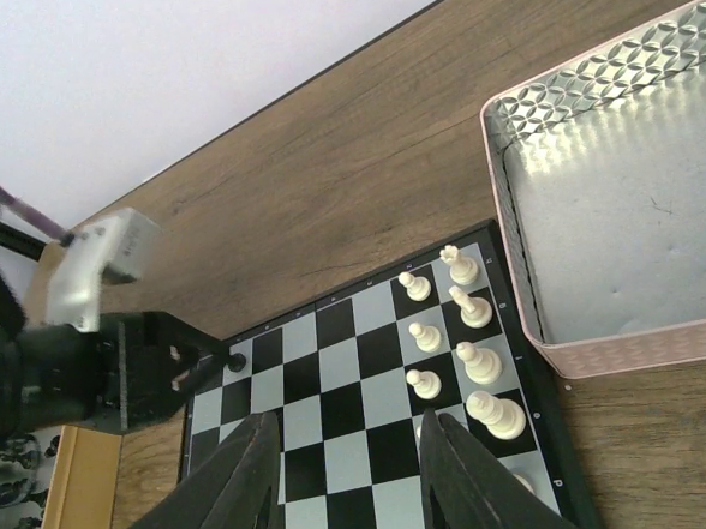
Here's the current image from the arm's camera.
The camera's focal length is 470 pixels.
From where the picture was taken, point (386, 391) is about 0.286 m away.
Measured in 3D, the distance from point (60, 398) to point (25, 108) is 0.529 m.
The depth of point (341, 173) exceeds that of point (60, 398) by 0.195 m.
